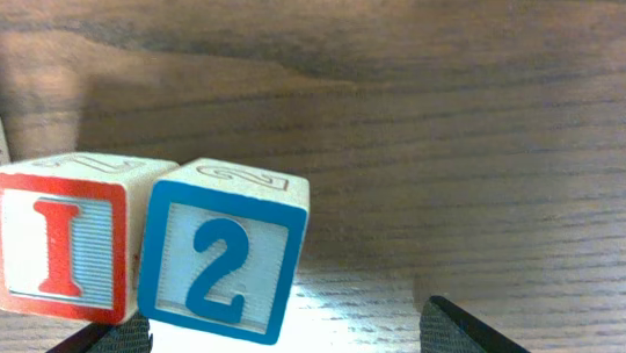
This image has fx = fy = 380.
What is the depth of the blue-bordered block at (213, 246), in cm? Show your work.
True size ≈ 2.9 cm
Opposite edges: (145, 232), (296, 263)
Apparent size = √((296 - 145)² + (263 - 232)²) = 154 px
Depth = focal length · true size / apparent size = 380 · 2.9 / 154 = 7.2 cm
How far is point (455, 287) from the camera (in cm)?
10.0
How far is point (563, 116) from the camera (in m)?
0.090
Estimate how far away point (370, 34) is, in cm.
9.0
